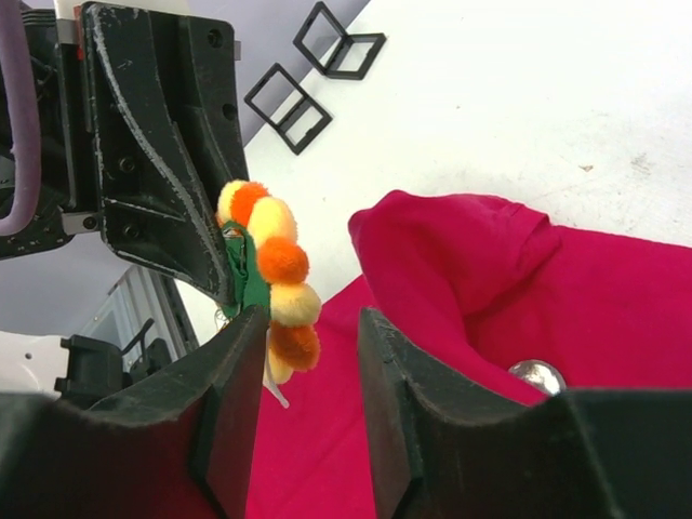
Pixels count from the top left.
[request] Relative to the camera, is the surface at (421, 420) farther off than the surface at (296, 30)? Answer in JSON.
[reply] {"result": false}
[request] How much distance separates the camera from the surface at (386, 346) in meters? Roughly is fine. Answer in JSON.
[reply] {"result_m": 0.11}
[request] Estimate the distance between the camera and the surface at (62, 23). I need it in meters. Roughly is fine. Answer in JSON.
[reply] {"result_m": 0.18}
[request] Roughly how far is the surface at (421, 420) from the surface at (386, 346) in the actual scene in meters? Roughly is fine. Answer in JSON.
[reply] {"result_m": 0.04}
[request] Determine whether the surface at (378, 145) or the surface at (467, 311) is closer to the camera. Answer in JSON.
[reply] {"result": "surface at (467, 311)"}
[request] How far from the camera would you say the surface at (637, 111) is in meters? Roughly is fine. Answer in JSON.
[reply] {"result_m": 0.39}
